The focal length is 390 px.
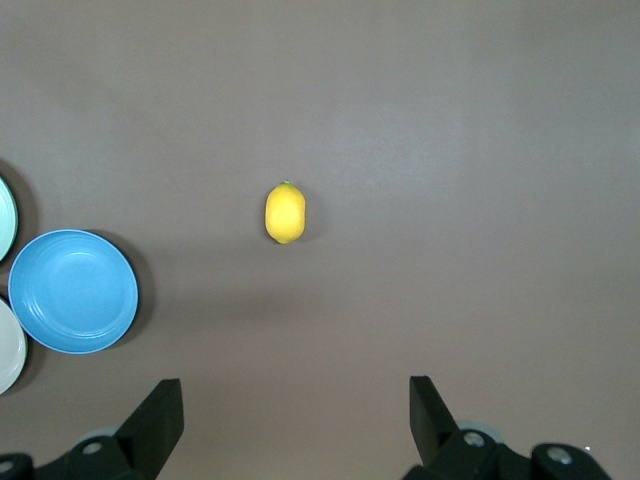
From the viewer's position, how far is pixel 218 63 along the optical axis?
583mm

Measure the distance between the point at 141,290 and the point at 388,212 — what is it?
418 mm

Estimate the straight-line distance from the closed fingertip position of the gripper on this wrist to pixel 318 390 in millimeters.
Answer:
521

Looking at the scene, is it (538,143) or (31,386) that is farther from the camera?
(31,386)

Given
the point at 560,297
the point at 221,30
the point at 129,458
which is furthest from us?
the point at 560,297

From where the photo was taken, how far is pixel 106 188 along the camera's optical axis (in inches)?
23.82

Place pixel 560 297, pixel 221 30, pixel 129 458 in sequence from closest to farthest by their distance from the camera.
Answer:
pixel 129 458, pixel 221 30, pixel 560 297

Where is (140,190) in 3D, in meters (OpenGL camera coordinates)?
(-0.286, 0.080, -0.606)

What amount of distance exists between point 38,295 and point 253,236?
36.0cm

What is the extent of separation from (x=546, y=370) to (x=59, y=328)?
0.81 meters

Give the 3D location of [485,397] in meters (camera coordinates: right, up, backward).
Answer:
(0.276, -0.264, -0.651)

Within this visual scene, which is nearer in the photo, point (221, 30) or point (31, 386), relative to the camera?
point (221, 30)

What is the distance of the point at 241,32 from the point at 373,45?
0.654 feet

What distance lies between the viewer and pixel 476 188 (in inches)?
23.92

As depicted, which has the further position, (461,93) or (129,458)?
(461,93)

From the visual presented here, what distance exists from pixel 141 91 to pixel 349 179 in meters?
0.35

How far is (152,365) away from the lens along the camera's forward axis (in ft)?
2.11

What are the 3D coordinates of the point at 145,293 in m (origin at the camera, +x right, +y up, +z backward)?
(-0.288, -0.084, -0.626)

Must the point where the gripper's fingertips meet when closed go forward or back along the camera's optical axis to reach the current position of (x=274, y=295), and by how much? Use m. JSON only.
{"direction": "forward", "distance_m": 0.464}

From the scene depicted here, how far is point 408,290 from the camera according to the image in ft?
2.06

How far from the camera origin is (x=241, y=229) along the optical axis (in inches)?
24.19

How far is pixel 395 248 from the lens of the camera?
61.9 cm

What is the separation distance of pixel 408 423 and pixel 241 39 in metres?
0.68

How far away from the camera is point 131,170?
602mm

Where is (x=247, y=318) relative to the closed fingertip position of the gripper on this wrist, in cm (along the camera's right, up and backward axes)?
(-11.2, -6.6, -46.9)

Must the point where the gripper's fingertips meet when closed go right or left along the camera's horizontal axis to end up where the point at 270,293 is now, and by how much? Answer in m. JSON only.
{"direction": "left", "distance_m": 0.073}

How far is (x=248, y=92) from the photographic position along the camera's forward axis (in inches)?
23.16
